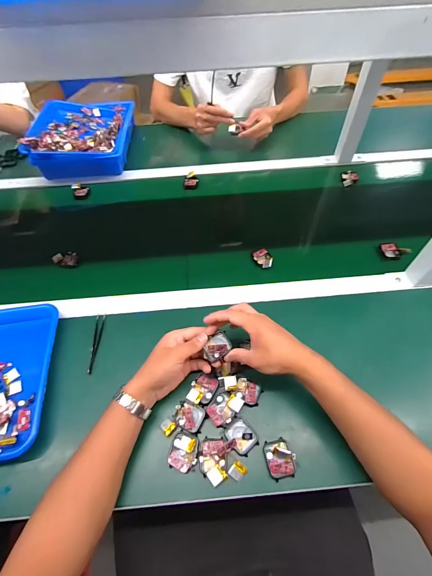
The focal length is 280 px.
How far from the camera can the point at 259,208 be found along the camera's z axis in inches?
51.25

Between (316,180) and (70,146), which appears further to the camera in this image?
(316,180)

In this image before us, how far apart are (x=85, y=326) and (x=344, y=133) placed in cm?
77.6

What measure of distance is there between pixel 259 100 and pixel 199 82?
212 mm

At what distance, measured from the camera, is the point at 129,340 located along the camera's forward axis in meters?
0.557

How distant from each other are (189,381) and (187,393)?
0.058 feet

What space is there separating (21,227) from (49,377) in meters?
1.038

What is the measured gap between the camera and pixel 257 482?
1.258 feet

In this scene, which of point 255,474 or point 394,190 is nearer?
point 255,474

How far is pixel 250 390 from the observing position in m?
0.442

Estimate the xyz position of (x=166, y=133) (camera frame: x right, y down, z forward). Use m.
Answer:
(-0.159, -0.497, 0.914)

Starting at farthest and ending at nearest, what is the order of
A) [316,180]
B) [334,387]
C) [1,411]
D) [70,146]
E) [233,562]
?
[316,180] > [70,146] > [233,562] > [1,411] > [334,387]

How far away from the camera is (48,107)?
843mm

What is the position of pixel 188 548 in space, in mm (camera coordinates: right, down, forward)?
(-51, 477, 519)

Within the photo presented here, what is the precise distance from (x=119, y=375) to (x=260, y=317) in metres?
0.312

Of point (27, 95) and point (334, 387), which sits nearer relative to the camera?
point (334, 387)

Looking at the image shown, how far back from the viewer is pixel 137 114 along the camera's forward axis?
2.310 metres

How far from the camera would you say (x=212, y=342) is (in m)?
0.440

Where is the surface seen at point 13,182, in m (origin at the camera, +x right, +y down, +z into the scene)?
(-0.556, -0.288, 0.776)

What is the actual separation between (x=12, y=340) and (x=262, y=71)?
1.036m

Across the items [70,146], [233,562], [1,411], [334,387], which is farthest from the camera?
[70,146]

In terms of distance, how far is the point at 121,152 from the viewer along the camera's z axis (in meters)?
0.764

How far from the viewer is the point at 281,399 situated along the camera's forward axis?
440 mm
